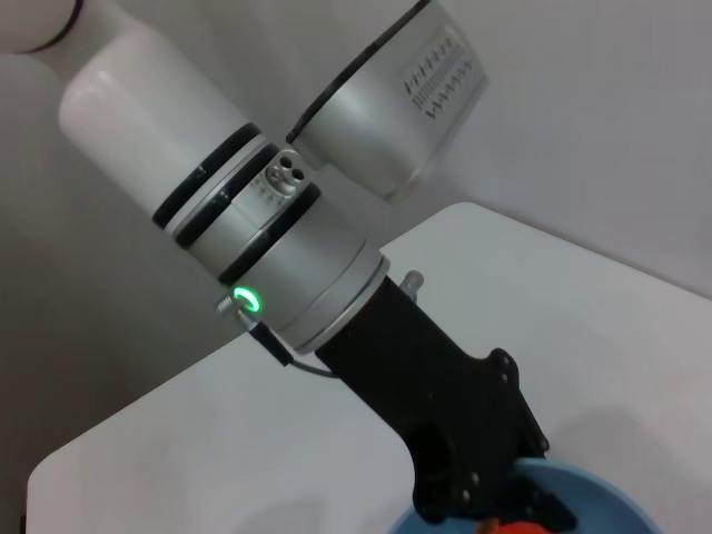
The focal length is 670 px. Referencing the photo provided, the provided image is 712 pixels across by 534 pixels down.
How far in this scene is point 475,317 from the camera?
24.44 inches

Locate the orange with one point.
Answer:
[514,525]

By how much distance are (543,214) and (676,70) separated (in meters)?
0.249

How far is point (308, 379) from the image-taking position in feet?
2.101

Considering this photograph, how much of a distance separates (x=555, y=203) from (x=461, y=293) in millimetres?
126

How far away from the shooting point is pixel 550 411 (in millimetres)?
498

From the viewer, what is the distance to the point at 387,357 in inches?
11.84

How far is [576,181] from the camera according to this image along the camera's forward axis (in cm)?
61.0

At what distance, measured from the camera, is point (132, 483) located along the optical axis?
61.7cm

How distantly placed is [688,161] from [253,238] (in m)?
0.354

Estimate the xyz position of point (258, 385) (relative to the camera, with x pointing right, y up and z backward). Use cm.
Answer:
(-10.3, -11.5, -66.5)

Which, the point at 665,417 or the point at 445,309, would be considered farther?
the point at 445,309

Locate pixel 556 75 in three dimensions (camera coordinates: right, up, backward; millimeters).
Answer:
(157, 157, -551)

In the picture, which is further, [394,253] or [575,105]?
[394,253]

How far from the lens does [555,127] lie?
1.939ft

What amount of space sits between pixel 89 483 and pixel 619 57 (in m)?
0.589

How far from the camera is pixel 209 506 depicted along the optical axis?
0.550 metres
